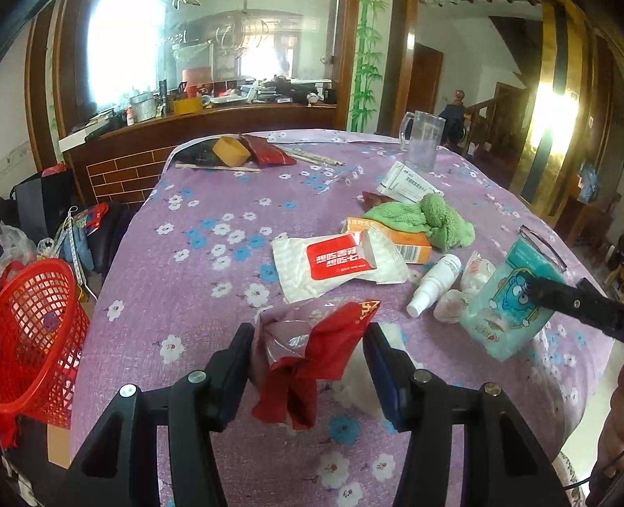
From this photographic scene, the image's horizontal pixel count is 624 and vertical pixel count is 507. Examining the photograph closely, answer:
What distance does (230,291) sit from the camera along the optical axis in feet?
0.730

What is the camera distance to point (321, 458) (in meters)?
0.119

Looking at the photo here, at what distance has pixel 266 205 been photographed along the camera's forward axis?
13.75 inches

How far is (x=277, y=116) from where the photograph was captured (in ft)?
2.481

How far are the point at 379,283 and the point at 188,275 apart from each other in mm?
192

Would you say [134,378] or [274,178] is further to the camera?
[274,178]

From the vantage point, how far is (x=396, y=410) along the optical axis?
2.50 inches

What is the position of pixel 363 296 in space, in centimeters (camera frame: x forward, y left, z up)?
(23.1, -5.0, -4.1)

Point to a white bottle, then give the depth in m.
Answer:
(432,285), 0.218 m

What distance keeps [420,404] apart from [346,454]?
0.103 m

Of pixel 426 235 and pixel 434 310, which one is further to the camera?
pixel 426 235

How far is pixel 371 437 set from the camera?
0.430ft

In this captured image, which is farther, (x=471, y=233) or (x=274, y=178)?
(x=274, y=178)

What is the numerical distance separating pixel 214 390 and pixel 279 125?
871 millimetres

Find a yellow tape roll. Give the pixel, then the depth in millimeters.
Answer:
[231, 150], 431 millimeters

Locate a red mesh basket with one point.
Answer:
(30, 333)

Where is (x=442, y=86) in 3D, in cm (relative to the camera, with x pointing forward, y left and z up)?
(348.5, -254.0, 328.9)

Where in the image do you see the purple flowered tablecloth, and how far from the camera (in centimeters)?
(183,285), 22.3 centimeters

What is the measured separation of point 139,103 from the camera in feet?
2.048

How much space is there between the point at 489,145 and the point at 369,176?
11.008 feet

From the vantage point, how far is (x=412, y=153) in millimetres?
558
